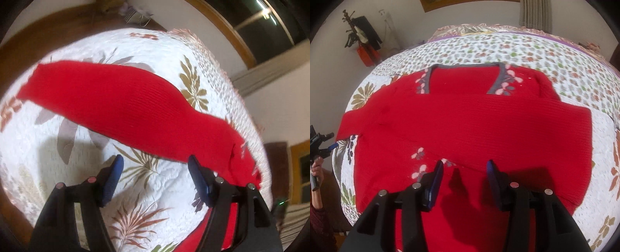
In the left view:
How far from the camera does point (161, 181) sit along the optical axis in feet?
0.558

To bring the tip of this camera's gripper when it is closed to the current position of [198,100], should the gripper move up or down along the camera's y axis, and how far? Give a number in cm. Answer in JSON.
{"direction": "up", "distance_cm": 10.0}

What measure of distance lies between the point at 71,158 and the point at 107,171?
5.9 centimetres

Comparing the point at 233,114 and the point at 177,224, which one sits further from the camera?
the point at 233,114

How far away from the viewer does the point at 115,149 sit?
0.134 meters

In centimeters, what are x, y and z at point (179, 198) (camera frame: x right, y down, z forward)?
(3.9, 11.6, 16.7)

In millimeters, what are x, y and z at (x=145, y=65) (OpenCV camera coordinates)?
(-17, -100, 175)

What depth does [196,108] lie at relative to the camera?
0.860ft

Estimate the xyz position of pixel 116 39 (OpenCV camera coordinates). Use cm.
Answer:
(-8.6, -19.0, 19.6)

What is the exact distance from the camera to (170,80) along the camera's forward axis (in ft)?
0.623

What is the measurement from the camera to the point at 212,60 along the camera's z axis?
3.240ft

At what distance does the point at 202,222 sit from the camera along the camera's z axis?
7.18 inches

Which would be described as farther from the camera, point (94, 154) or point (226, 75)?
point (226, 75)

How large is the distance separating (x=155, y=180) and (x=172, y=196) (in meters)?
0.039

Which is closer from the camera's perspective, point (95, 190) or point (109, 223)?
point (95, 190)

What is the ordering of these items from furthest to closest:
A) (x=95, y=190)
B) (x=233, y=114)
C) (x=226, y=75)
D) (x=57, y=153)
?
(x=226, y=75) > (x=233, y=114) > (x=57, y=153) > (x=95, y=190)

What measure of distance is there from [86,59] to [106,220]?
0.242 m

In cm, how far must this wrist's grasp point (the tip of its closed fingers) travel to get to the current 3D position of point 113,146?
5.1

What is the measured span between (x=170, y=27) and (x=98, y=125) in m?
2.066

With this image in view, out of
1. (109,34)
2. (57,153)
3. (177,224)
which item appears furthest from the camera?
(109,34)

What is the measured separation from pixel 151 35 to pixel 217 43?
1.697 metres

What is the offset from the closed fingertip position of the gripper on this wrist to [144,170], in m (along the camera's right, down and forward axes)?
(-0.015, 0.024, 0.026)

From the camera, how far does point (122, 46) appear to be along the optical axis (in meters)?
0.181

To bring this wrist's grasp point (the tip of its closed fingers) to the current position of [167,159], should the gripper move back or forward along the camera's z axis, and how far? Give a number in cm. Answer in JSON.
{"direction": "forward", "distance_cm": 5.1}

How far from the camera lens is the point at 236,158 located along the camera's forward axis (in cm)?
31.1

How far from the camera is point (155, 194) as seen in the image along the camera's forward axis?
0.158 m
